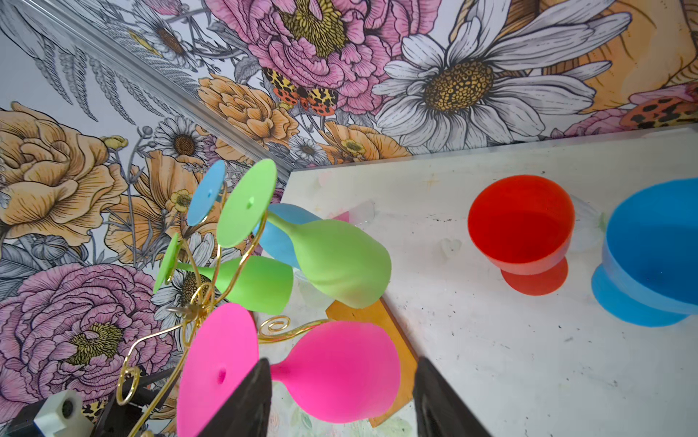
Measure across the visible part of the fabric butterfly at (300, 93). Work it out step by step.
Physical size ≈ 13.8 cm
Edge pixels: (271, 84), (335, 105)
Size in pixels = √((335 − 271)² + (105 − 84)²) = 67 px
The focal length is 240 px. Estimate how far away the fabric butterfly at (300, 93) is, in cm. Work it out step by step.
Distance from the camera = focal length × physical size / size in pixels = 240 × 13.8 / 67 = 49.4 cm
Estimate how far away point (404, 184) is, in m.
0.52
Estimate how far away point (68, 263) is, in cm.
53.7
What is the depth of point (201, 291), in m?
0.25
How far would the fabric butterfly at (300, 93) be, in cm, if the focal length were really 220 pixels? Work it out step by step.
Distance from the camera = focal length × physical size / size in pixels = 220 × 13.8 / 67 = 45.3 cm
